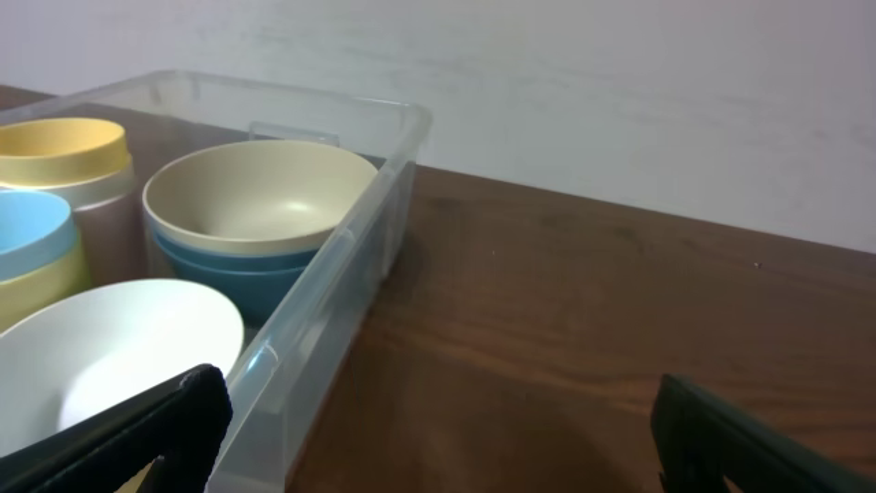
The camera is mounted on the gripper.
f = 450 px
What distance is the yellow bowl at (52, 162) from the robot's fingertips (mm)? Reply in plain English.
approx 300 mm
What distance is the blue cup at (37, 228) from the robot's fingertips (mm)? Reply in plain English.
approx 282 mm
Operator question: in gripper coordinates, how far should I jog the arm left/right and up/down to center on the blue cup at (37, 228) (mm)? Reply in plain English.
The gripper should go 230 mm left and 26 mm down.
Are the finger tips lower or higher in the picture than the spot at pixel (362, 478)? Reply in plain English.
In the picture, the finger tips appear higher than the spot at pixel (362, 478).
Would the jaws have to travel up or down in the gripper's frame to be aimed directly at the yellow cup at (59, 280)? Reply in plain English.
It's down.
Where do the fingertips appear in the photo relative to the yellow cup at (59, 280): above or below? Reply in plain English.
The fingertips appear below the yellow cup at (59, 280) in the photo.
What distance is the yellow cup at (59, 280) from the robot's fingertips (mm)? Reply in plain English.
approx 263 mm
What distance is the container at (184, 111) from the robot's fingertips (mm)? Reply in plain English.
approx 437 mm
